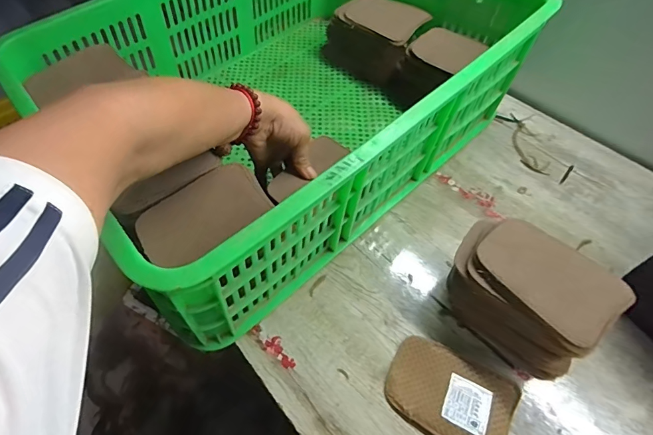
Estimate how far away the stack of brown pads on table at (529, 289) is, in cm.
42.4
